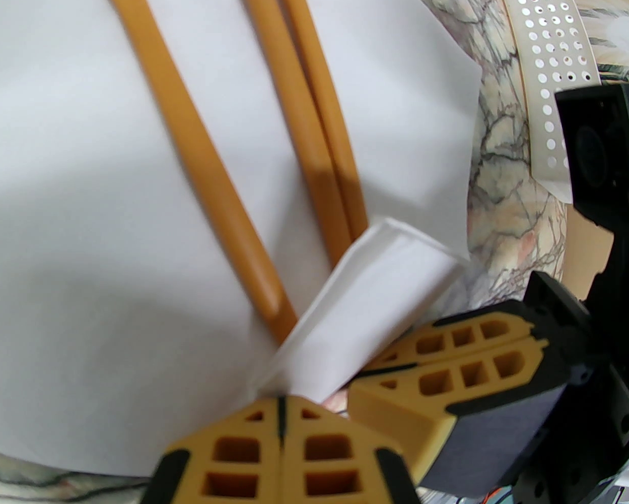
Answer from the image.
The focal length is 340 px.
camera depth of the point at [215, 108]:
0.071 meters
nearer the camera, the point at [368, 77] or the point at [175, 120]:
the point at [175, 120]
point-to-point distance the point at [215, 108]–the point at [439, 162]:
0.098 meters
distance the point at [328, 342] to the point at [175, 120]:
0.066 meters
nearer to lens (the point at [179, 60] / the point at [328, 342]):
the point at [179, 60]
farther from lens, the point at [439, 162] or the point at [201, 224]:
the point at [439, 162]
